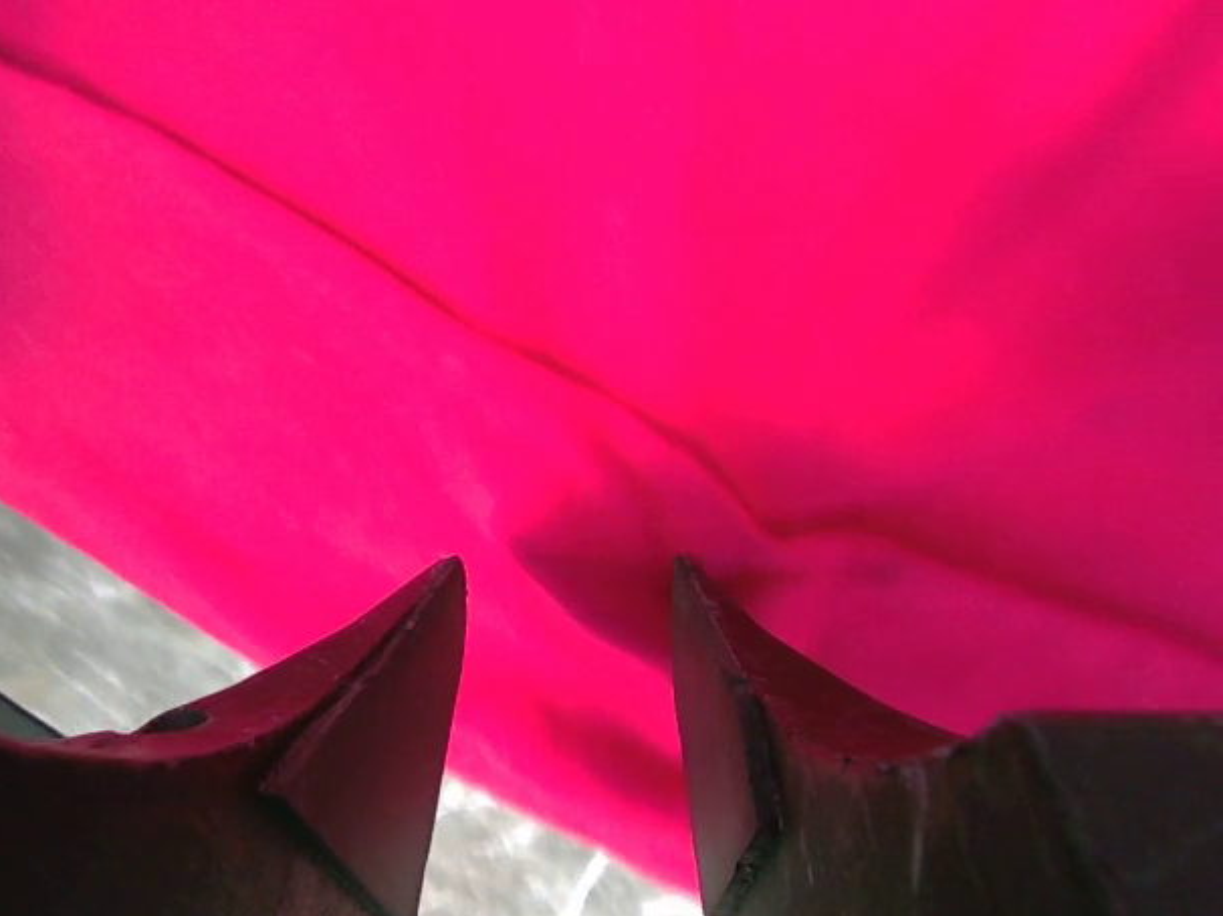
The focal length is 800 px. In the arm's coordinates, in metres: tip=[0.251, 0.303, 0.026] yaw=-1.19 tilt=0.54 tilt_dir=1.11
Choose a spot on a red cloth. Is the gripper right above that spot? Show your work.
Red cloth: at (826, 301)
Going straight down, the gripper lands at: (578, 560)
Error right in the image ≈ 0.040 m
Error up in the image ≈ 0.055 m
Image right, in the arm's axes = (cos(yaw), sin(yaw)) = (cos(-1.19), sin(-1.19)) = (0.372, -0.928)
Image up, in the arm's axes = (-sin(yaw), cos(yaw)) = (0.928, 0.372)
Move = error right × image right + error up × image up = 0.040 × (0.372, -0.928) + 0.055 × (0.928, 0.372) = (0.066, -0.017) m
New position = tip + move = (0.251, 0.303) + (0.066, -0.017) = (0.317, 0.286) m
Distance to move = √(0.066² + (-0.017)²) = 0.068 m
Lined up (within 0.02 m)? 0.068 ≥ 0.02, so no
